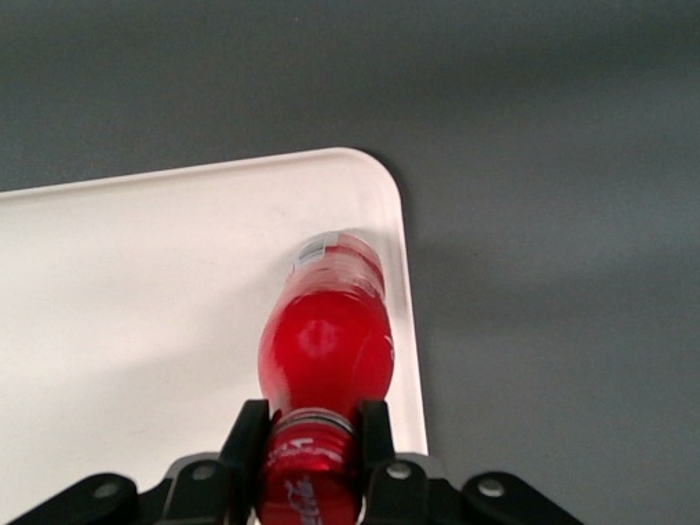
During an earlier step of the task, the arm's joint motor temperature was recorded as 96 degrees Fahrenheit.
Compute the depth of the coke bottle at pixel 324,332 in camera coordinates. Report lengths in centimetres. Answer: 18.2
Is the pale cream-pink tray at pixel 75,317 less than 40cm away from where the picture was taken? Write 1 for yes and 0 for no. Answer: 1
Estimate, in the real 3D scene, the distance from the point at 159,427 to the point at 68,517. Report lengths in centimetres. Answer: 25.6
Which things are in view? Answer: A red bottle, a pale tray, a dark grey surface and the black fingers of a gripper are in view.
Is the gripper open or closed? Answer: The gripper is not fully closed, as its two fingers are set apart with an object between them.
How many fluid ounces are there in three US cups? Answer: There are 24 US fluid ounces in three US cups.
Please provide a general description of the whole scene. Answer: A red bottle lies on a pale tray with a rounded corner, which rests on a plain dark grey surface. Two black gripper fingers extend from the bottom of the view and sit on either side of one end of the bottle.
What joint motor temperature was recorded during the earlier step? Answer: The recorded joint motor temperature was 96 degrees Fahrenheit.
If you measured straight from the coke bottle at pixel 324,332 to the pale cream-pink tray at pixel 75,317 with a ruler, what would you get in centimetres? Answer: 21.1
